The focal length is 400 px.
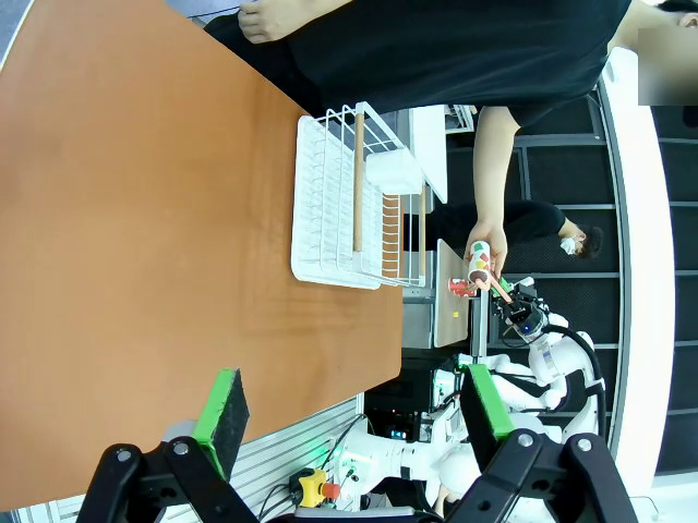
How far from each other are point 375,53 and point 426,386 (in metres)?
1.497

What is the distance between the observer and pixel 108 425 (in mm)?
347

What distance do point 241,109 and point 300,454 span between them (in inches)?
28.28

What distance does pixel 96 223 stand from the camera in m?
0.351

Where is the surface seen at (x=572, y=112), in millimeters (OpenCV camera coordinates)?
(2174, -1506, 3221)

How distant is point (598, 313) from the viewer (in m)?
3.028

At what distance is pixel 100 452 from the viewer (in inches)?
13.12

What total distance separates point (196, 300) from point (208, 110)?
26.4 cm

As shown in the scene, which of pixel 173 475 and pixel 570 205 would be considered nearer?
pixel 173 475

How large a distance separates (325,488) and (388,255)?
690mm

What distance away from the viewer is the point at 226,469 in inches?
4.64

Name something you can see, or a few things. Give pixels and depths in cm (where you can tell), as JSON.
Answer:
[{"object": "table", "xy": [130, 218], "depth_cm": 39.2}, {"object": "rack", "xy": [327, 207]}]

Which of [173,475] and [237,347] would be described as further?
[237,347]

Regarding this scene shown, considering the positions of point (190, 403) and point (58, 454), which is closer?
point (58, 454)

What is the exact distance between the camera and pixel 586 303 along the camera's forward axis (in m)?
3.078

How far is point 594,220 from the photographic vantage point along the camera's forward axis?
3101mm

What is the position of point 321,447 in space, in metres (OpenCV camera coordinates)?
(-0.068, 0.443, 0.904)

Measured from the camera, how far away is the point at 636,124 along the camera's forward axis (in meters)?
2.831
